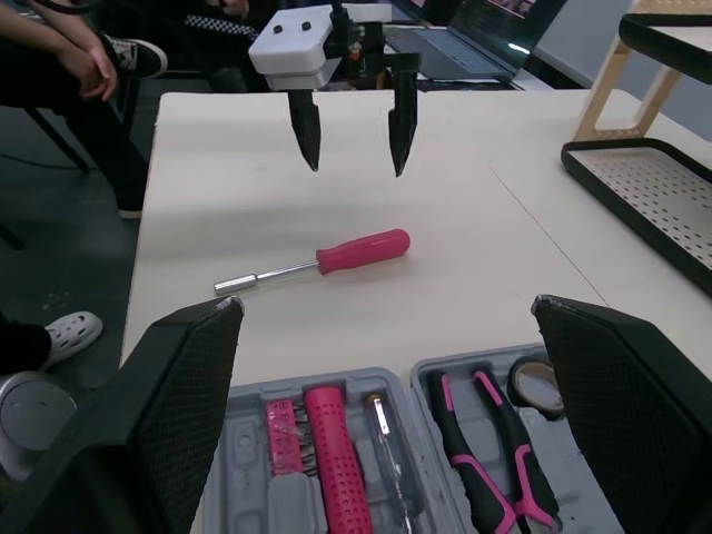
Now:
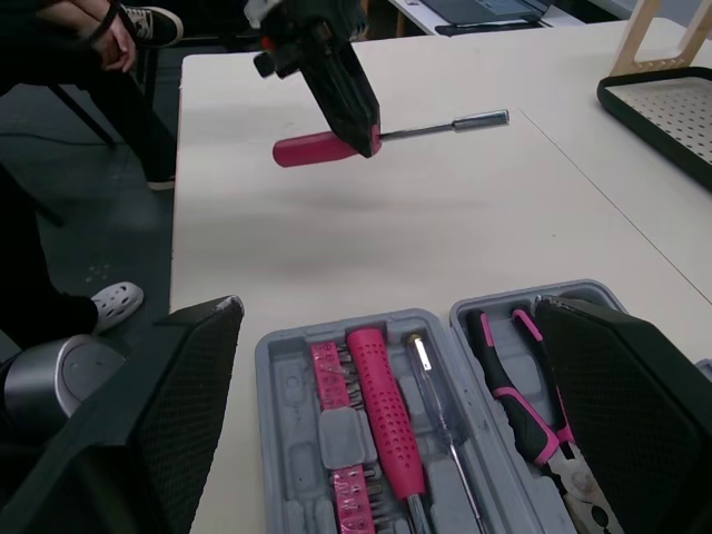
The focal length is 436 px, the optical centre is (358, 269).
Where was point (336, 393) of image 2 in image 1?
[289, 456]
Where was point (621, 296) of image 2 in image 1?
hidden
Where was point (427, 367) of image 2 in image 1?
[385, 430]
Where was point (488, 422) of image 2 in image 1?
[444, 492]
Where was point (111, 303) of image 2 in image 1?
[67, 333]
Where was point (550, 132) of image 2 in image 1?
[516, 191]
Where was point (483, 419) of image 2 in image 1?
[439, 490]
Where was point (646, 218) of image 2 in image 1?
[605, 281]
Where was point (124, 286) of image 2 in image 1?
[82, 316]
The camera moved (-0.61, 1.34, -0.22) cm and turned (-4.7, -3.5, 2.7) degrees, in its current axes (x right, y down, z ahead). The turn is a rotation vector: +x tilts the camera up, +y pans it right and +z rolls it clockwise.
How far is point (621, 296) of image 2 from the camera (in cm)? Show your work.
Same point in image 1: hidden, so can't triangulate
Estimated depth ≈ 32.4 cm
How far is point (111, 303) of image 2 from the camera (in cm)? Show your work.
Same point in image 1: (67, 333)
Lens distortion: small
With the camera's turn undone = (67, 333) rotated by (4.7, 3.5, -2.7) degrees = (109, 307)
Parallax in y = 307 − 303 = 4 px, too small to triangulate
Estimated depth ≈ 105.9 cm
